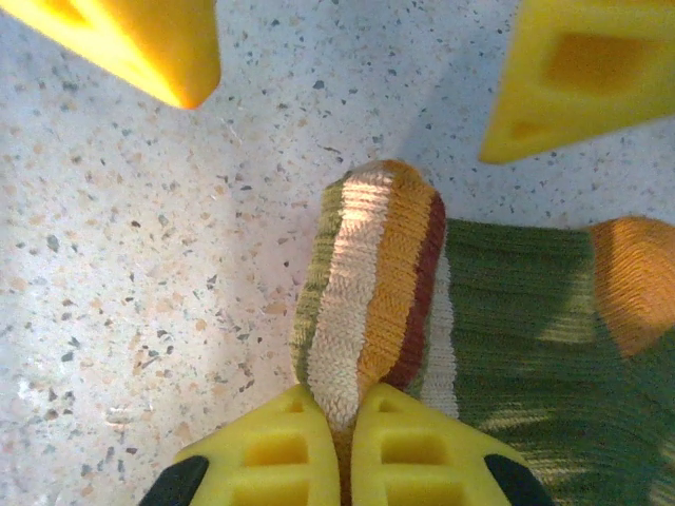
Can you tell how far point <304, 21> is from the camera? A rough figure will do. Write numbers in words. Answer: fifteen centimetres
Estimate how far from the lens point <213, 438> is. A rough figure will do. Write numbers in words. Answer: seven centimetres
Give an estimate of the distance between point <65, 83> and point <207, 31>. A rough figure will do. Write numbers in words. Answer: six centimetres
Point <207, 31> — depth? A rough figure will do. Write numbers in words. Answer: nine centimetres
